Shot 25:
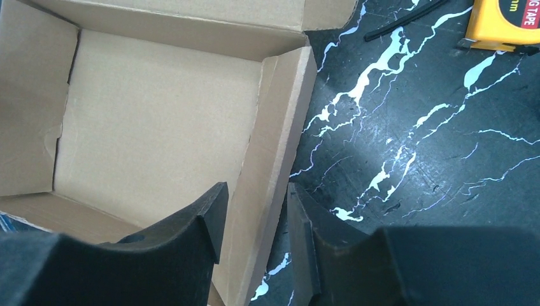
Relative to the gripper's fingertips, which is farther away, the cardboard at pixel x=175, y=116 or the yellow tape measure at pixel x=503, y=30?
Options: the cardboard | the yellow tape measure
the yellow tape measure
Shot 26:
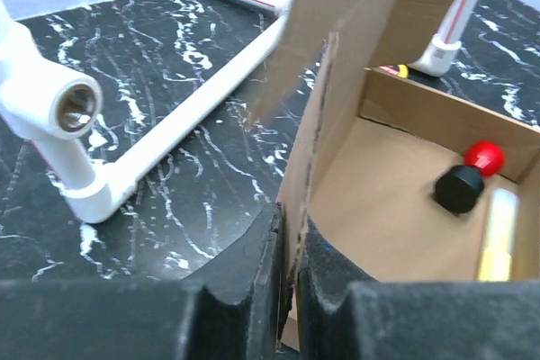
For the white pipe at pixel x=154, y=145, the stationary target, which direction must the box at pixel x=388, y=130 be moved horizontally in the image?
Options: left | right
left
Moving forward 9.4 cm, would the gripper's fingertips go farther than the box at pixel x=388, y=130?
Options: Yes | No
No
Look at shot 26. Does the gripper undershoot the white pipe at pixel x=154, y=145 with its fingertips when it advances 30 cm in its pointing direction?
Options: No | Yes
No
